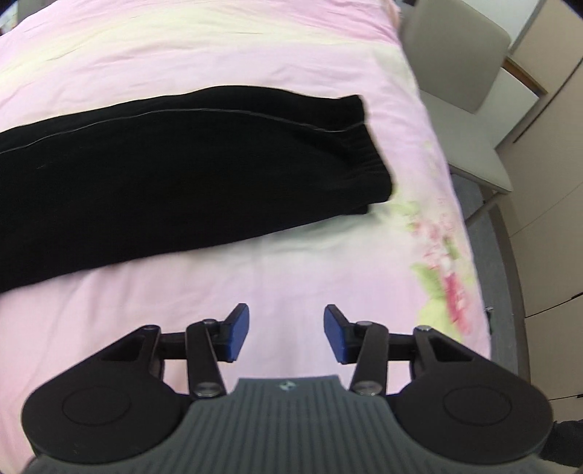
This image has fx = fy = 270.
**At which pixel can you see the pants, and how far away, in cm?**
[182, 171], 24.8 cm

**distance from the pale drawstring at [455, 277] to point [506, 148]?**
I don't see a pale drawstring.

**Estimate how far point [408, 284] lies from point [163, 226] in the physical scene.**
~24.2 cm

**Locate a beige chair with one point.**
[466, 73]

